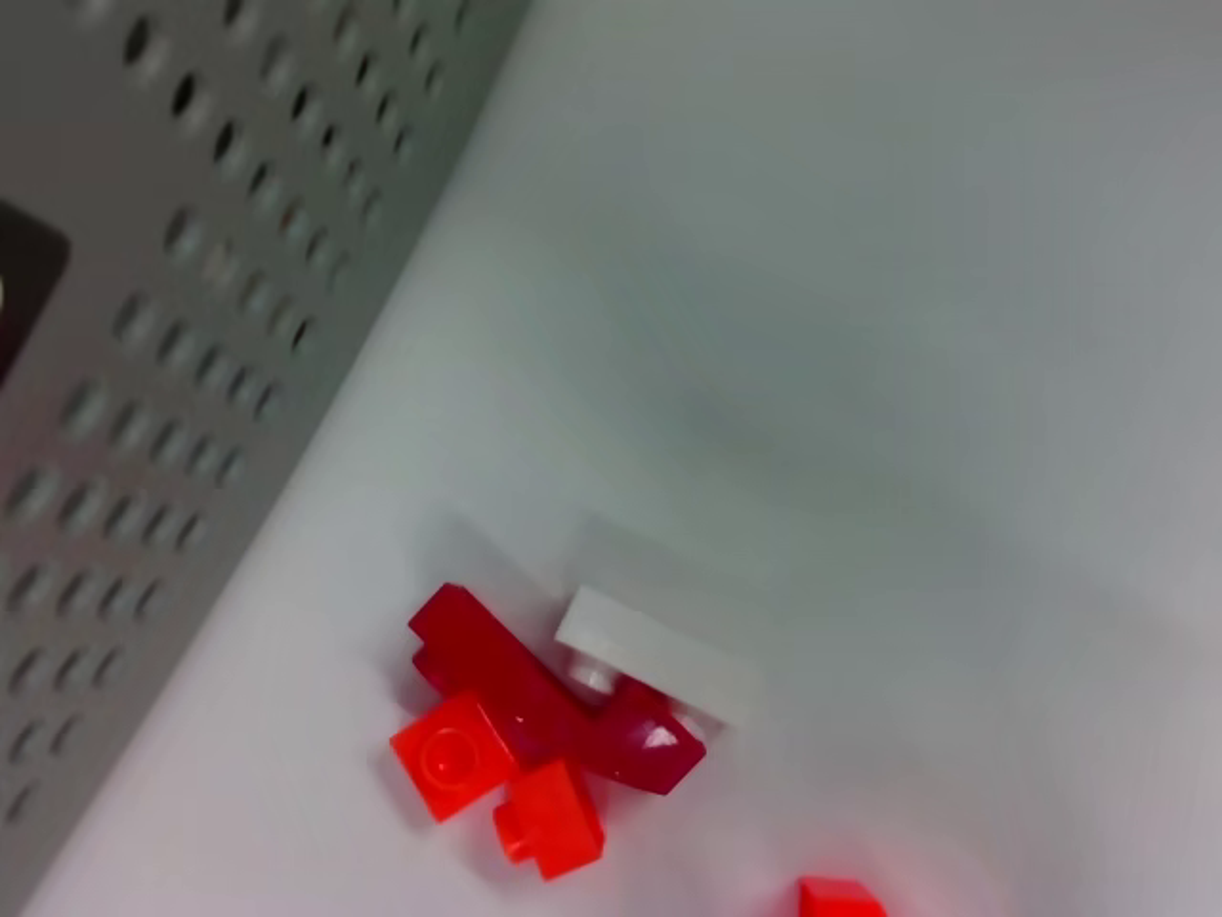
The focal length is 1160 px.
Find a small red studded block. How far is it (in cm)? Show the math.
Location: (451, 753)
Edge pixels: (429, 715), (479, 797)
Apparent size = √((479 - 429)² + (797 - 715)²) = 96 px
True size ≈ 1.5 cm
Distance = focal length × true size / apparent size = 1160 × 1.5 / 96 = 18.1 cm
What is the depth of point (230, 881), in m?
0.188
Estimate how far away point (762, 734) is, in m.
0.187
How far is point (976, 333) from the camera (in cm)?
19.3
